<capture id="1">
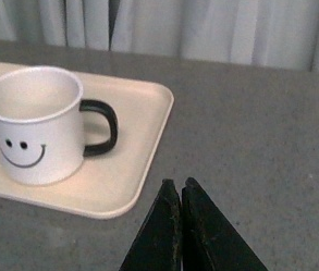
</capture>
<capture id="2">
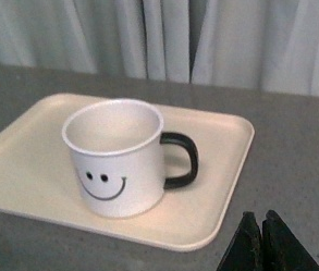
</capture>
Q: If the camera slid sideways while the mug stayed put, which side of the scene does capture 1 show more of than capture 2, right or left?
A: right
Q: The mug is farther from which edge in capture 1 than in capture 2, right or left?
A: right
